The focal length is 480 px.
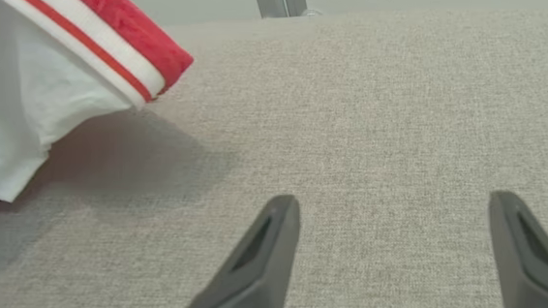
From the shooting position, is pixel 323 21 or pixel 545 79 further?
pixel 323 21

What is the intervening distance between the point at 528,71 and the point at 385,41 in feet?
0.35

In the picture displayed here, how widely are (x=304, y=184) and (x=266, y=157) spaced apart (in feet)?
0.10

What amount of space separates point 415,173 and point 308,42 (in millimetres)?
174

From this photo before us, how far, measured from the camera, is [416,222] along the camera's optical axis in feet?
0.64

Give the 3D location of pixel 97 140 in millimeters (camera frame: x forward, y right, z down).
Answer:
(294, -97, -7)

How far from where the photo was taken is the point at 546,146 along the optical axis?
213 millimetres

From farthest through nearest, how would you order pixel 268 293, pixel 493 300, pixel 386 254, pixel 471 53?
pixel 471 53, pixel 386 254, pixel 493 300, pixel 268 293

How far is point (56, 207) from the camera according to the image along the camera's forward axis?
0.26 meters

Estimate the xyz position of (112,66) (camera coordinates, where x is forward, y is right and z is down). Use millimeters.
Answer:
(206, -62, -34)

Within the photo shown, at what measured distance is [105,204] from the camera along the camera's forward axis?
0.816ft

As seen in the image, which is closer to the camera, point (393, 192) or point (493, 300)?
point (493, 300)

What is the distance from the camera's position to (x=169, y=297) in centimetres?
19.7

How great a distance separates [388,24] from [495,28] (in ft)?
0.27

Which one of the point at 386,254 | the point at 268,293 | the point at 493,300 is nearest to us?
the point at 268,293

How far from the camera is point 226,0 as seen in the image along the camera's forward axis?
2.502 ft

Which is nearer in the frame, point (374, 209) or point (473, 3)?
point (374, 209)

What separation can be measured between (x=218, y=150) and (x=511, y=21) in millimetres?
236

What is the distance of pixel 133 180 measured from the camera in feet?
0.85

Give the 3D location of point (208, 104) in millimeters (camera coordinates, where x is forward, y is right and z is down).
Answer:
(305, -38, -30)

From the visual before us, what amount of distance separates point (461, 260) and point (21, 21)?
0.19 meters

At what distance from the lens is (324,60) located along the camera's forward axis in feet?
1.06

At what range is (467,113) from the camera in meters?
0.24
